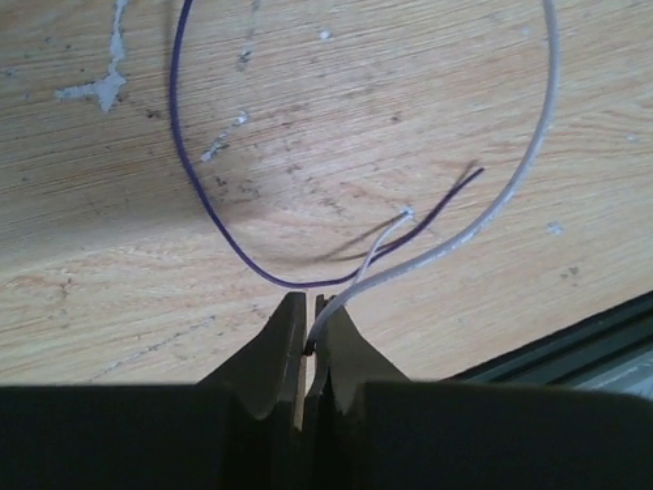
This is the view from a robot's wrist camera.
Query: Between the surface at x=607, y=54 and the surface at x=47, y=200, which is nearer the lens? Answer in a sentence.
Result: The nearer to the camera, of the surface at x=47, y=200 and the surface at x=607, y=54, is the surface at x=47, y=200.
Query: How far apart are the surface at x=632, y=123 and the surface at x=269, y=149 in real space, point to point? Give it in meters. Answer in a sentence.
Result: A straight line from the surface at x=632, y=123 to the surface at x=269, y=149 would be 0.163 m long.
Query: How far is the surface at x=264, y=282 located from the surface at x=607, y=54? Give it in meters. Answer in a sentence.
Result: Taking depth into account, the surface at x=264, y=282 and the surface at x=607, y=54 are 0.155 m apart.
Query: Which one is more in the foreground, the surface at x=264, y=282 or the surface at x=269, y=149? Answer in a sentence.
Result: Between the surface at x=269, y=149 and the surface at x=264, y=282, the nearer to the camera turns out to be the surface at x=269, y=149.
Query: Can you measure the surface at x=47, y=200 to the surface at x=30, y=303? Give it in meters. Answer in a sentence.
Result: Measured in 3D, the distance from the surface at x=47, y=200 to the surface at x=30, y=303 is 0.037 m.
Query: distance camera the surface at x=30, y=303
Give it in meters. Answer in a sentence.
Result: The estimated depth of the surface at x=30, y=303 from the camera is 0.154 m.
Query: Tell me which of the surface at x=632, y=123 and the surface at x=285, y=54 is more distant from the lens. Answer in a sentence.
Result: Between the surface at x=632, y=123 and the surface at x=285, y=54, the object deeper in the scene is the surface at x=632, y=123.
